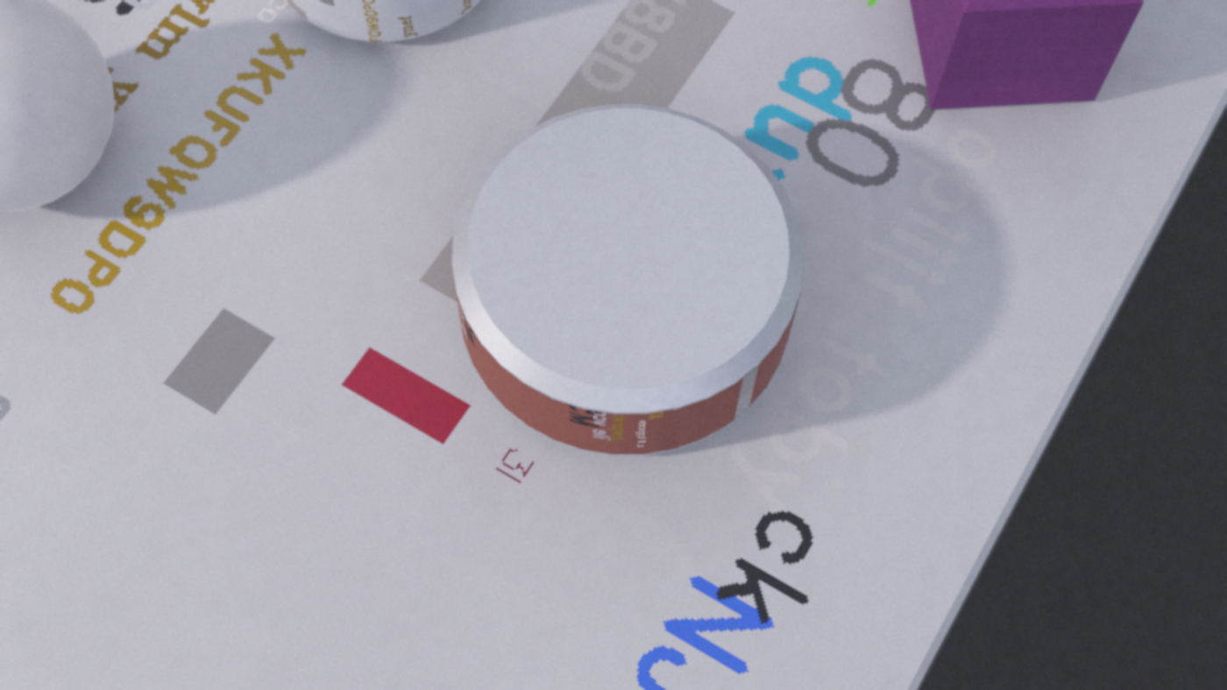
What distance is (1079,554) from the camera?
112.0 cm

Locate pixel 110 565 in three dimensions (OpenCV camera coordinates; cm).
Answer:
(-12.0, 5.3, 38.6)

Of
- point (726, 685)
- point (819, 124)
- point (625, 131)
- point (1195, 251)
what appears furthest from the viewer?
point (1195, 251)

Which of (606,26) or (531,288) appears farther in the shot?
(606,26)

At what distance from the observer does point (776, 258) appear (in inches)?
15.16

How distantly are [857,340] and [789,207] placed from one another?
0.043 metres

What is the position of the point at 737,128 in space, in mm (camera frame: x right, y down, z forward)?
(34, -59, 443)

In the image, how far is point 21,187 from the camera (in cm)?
39.7

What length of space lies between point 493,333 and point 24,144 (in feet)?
0.404

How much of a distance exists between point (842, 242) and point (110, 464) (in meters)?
0.195

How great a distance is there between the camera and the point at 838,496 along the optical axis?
0.397 meters

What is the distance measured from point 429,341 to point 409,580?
0.207 ft

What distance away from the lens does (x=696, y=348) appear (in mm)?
374

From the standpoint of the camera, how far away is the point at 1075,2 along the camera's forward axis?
0.407 meters

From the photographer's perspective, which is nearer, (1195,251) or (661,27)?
(661,27)

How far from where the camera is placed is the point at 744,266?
38.4cm

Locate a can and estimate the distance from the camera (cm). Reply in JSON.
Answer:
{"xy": [627, 278], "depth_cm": 38.2}

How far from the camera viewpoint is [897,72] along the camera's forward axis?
452 mm
